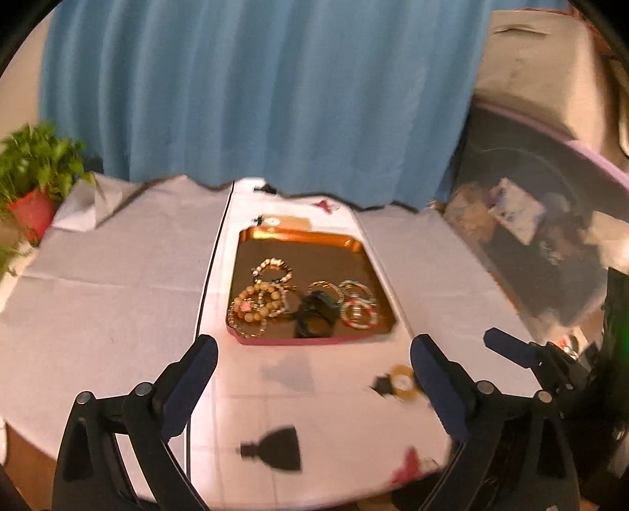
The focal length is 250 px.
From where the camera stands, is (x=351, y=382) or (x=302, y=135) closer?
(x=351, y=382)

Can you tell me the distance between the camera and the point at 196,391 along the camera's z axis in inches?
3.07

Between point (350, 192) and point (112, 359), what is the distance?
0.627 m

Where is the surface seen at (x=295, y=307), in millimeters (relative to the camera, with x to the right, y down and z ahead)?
(-28, 78, 362)

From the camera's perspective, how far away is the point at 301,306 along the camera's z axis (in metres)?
0.352

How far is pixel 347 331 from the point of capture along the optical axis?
1.130ft

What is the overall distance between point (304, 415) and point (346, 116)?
59.5cm

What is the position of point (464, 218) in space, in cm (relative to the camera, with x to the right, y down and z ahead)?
(47.5, -12.3, 66.7)

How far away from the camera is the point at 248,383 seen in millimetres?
258

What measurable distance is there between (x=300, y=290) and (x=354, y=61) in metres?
0.519

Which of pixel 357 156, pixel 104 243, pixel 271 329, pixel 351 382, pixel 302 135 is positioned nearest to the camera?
pixel 351 382

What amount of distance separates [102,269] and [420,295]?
0.615 meters

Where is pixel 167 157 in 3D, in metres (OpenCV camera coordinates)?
(-0.403, -0.274, 0.550)

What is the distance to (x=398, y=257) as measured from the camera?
1.739 feet

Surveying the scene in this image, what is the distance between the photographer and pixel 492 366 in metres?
0.324

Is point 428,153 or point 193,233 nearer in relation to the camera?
point 193,233

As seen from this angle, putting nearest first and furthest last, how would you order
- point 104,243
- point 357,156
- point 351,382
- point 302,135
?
1. point 351,382
2. point 104,243
3. point 302,135
4. point 357,156

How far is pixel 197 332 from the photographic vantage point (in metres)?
0.297

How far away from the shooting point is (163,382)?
6.5cm

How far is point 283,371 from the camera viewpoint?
0.281m

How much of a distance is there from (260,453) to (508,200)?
2.370 ft

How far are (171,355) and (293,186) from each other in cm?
48.1

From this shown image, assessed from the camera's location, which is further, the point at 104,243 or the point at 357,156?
the point at 357,156
